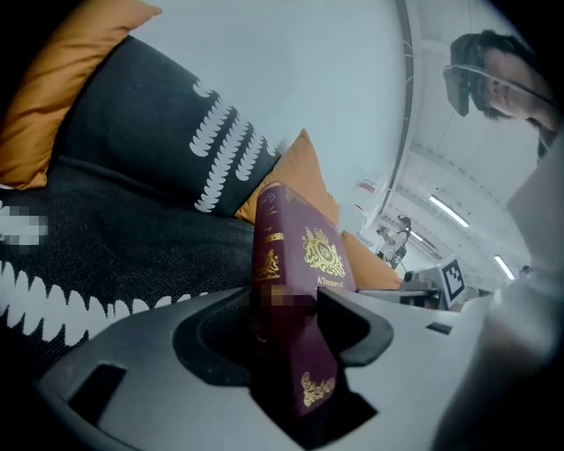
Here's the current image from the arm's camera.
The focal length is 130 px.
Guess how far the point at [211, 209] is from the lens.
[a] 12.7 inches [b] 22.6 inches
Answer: a
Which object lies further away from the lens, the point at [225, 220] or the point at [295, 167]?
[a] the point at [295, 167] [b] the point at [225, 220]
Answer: a
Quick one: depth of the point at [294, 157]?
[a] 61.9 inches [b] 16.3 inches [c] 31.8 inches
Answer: b
